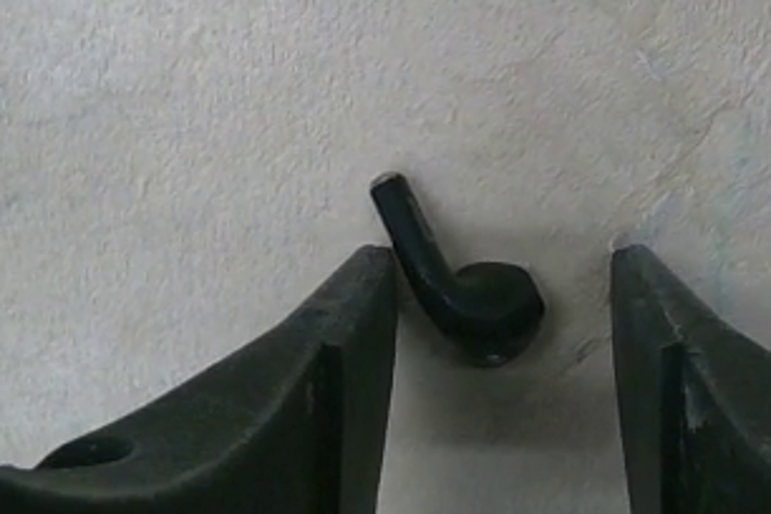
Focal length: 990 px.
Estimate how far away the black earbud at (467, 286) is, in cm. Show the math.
Real span ≈ 3.2 cm
Edges: (374, 201), (530, 343)
Apparent span = √((530 - 374)² + (343 - 201)²) = 211 px
Distance = focal length · real span / apparent span = 990 · 3.2 / 211 = 15.0 cm
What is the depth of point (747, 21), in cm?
14.6
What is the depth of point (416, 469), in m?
0.160
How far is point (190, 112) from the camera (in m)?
0.151
